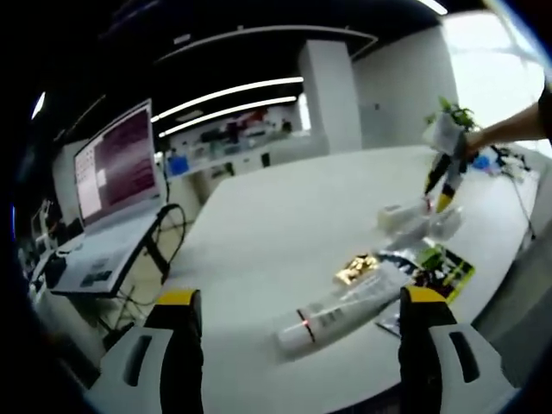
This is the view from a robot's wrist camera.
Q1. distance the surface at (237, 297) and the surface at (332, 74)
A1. 2.98m

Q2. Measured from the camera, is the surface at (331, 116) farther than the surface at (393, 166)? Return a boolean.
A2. true

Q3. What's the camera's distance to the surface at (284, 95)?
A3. 4.22m

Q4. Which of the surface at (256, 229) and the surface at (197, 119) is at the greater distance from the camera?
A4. the surface at (197, 119)

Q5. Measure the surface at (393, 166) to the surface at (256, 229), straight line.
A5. 0.67m

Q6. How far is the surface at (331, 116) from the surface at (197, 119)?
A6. 3.75m

